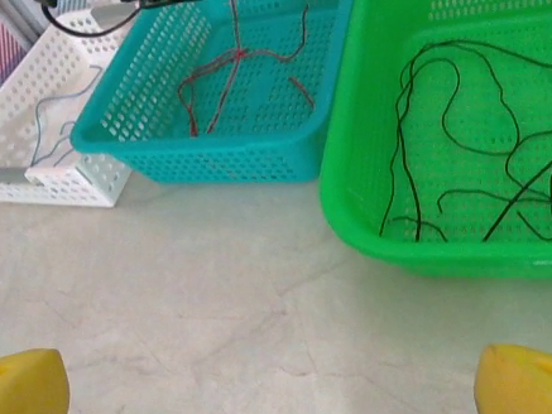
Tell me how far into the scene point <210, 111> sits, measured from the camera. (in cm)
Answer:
Roughly 59.2 cm
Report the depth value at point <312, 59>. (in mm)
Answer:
Roughly 589 mm
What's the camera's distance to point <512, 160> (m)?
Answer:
Roughly 0.430 m
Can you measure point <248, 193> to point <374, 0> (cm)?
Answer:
Roughly 23.4 cm
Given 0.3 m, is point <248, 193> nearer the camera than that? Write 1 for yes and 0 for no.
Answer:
0
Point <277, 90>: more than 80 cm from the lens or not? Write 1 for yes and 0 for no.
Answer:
0
